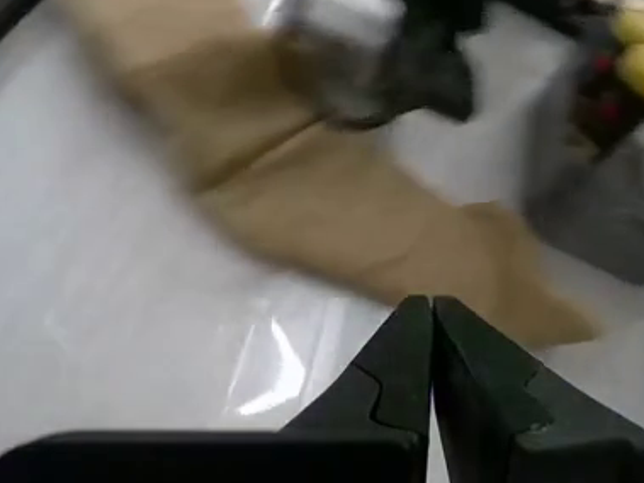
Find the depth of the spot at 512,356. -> approx. 7.5 cm
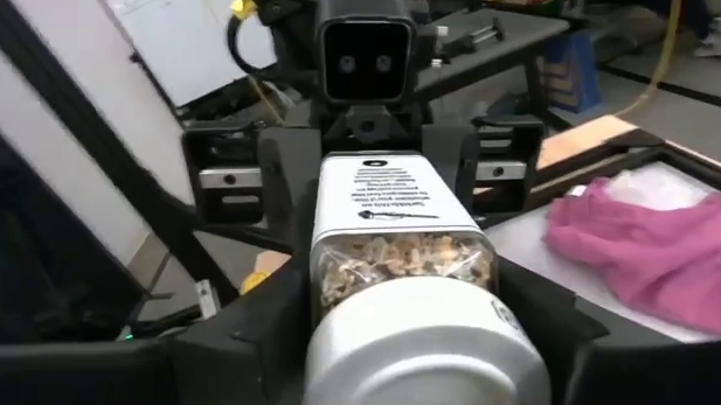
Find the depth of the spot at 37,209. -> approx. 203.7 cm
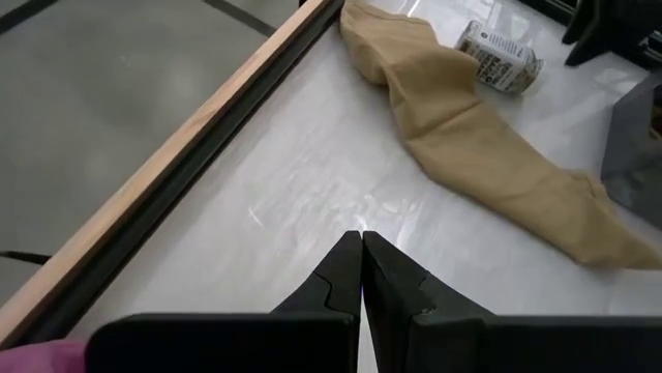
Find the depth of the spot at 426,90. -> approx. 35.2 cm
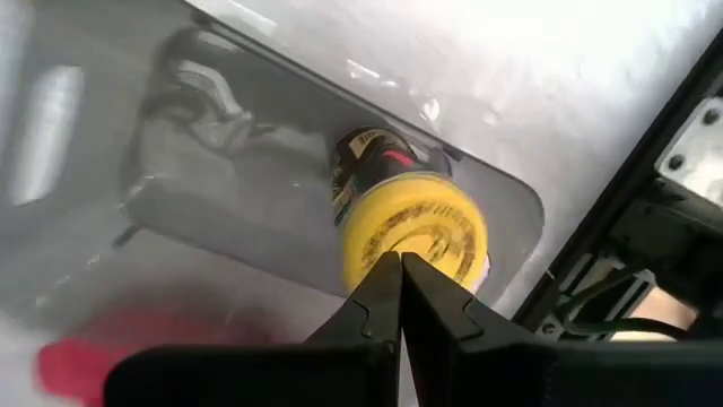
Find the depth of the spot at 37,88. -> approx. 18.3 cm
